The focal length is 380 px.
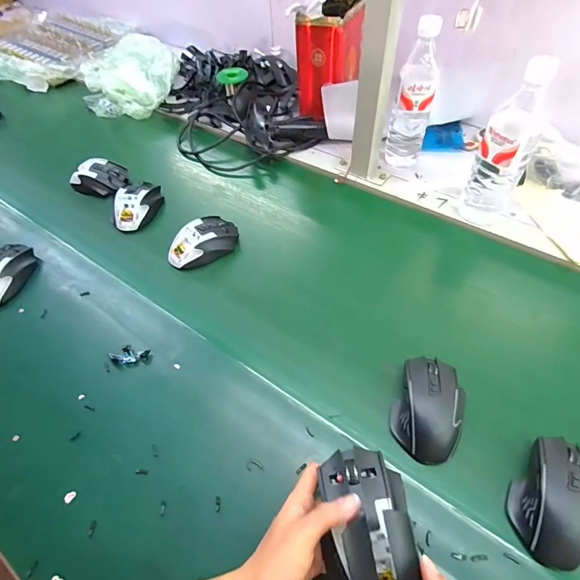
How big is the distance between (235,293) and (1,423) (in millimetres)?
350

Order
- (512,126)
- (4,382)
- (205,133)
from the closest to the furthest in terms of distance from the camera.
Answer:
(4,382) < (512,126) < (205,133)

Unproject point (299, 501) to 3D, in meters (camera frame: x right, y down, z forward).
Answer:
(0.008, 0.180, 0.320)

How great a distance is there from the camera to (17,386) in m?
0.48

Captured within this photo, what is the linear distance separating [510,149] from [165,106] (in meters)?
0.72

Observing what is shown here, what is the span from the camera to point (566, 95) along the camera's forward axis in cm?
70.6

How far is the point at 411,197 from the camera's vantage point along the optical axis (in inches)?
26.55

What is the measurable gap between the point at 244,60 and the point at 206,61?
0.16 meters

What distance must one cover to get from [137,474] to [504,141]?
23.96 inches

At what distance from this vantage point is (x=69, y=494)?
1.280 feet

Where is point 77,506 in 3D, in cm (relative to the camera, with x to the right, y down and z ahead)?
(-22.3, 22.7, 38.6)

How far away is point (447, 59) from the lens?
72.0 cm

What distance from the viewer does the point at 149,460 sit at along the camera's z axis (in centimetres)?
41.2

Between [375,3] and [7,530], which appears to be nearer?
[7,530]

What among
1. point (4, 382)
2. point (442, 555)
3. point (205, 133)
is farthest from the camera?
point (205, 133)

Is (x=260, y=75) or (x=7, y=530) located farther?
(x=260, y=75)

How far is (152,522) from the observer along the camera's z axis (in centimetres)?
37.6

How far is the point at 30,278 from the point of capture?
0.59 m

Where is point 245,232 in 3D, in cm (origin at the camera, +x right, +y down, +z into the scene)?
(-7.5, -9.6, 64.4)

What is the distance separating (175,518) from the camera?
1.242 ft

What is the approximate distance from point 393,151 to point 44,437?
711mm

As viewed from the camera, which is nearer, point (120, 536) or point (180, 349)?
point (120, 536)

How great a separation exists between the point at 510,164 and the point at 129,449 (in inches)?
23.73
